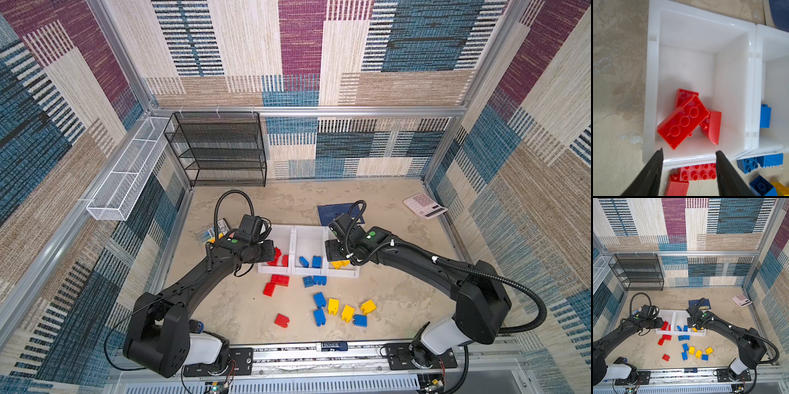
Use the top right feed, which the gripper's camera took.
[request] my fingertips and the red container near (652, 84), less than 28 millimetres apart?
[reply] no
